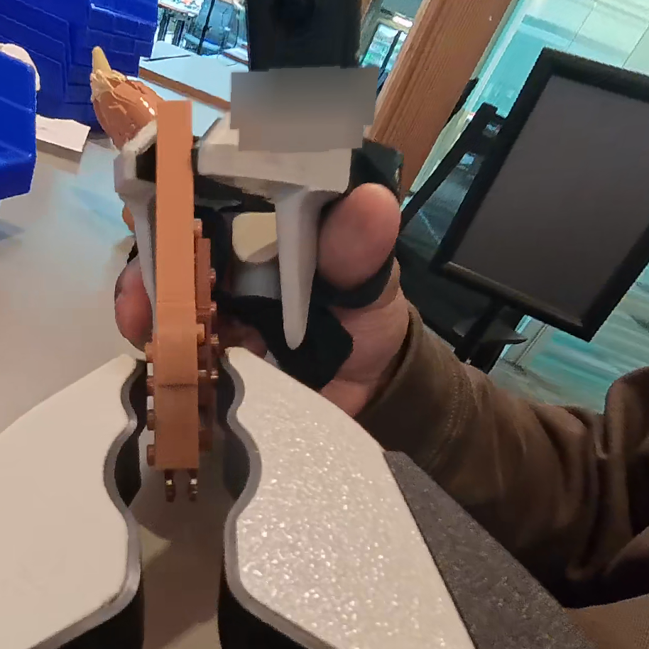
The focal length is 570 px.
Question: 20 inches: is pixel (307, 1) farther than that from the camera? Yes or no?
Answer: no

Question: Estimate the camera's range to pixel (346, 381). Measure in inches. No need to be exact.
Answer: 11 inches

Question: Work out how far pixel (174, 603) is from the camera's viewpoint. Measure in inches. No need to be exact.
Answer: 7 inches

Question: What depth would a depth sensor at the camera report for pixel (479, 464) in inches? No need to be exact.
Answer: 14 inches

